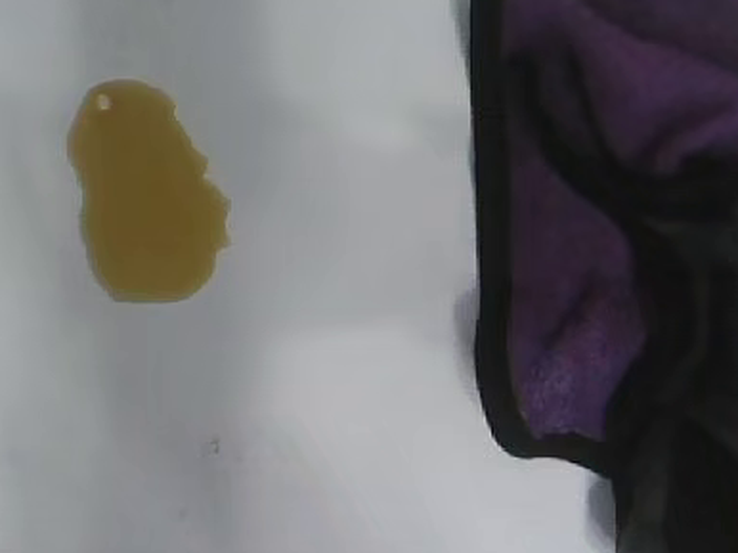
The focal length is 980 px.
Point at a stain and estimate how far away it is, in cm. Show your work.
Pixel: (153, 221)
Opposite edges: (133, 81), (168, 300)
Span in the image = √((168 − 133)² + (300 − 81)²) = 222 px
Physical span ≈ 7.0 cm
Distance from the camera = focal length × physical span / span in the image = 980 × 7.0 / 222 = 30.9 cm
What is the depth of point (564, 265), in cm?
27.6
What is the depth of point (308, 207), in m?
0.295
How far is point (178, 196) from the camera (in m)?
0.307
